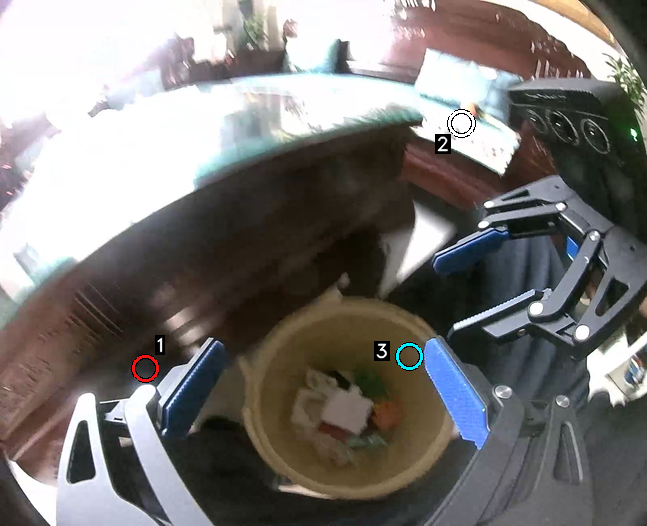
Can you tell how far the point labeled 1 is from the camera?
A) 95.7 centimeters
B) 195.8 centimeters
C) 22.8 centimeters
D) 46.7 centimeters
C) 22.8 centimeters
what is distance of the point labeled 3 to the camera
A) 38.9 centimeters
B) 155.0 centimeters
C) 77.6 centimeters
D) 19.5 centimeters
A) 38.9 centimeters
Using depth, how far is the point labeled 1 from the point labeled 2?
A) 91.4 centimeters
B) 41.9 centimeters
A) 91.4 centimeters
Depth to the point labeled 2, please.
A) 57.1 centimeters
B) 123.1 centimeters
A) 57.1 centimeters
